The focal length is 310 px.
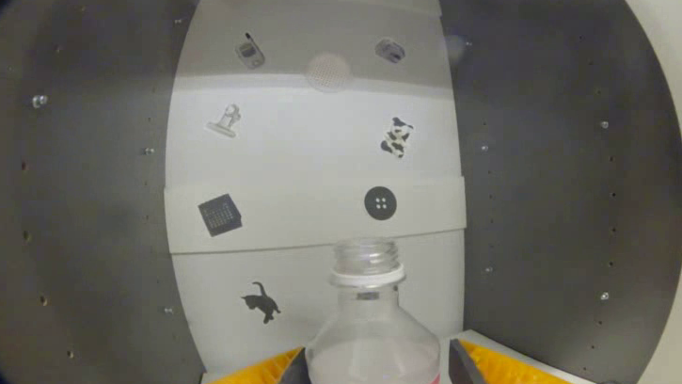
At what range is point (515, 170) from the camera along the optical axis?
0.909 ft

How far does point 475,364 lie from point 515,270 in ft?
0.729

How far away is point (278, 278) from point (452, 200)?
239 mm

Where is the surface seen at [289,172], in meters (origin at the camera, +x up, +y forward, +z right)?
(0.024, 0.322, -0.056)

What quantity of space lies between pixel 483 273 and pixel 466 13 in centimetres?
39.8

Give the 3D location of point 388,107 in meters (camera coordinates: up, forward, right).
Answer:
(0.118, 0.353, 0.055)

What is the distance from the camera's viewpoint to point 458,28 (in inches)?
13.47

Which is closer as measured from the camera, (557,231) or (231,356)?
(557,231)

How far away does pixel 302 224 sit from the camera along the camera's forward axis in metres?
0.322

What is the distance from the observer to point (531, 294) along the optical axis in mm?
252

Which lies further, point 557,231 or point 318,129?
point 318,129

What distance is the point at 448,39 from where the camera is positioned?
36.9 cm

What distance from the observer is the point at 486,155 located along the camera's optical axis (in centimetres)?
32.3

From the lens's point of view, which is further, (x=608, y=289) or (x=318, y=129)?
(x=318, y=129)

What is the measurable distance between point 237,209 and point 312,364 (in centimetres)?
22.5

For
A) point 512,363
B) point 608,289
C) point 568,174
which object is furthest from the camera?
point 568,174

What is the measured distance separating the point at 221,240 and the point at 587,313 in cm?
37.0

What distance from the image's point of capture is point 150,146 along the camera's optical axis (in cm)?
24.4

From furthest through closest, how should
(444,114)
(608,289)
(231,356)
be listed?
(444,114), (231,356), (608,289)

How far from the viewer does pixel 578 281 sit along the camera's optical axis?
0.636ft

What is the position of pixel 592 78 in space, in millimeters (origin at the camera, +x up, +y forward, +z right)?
(112, 167, 203)

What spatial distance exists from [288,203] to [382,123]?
15.3cm

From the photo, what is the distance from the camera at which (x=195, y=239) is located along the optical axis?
0.293 meters
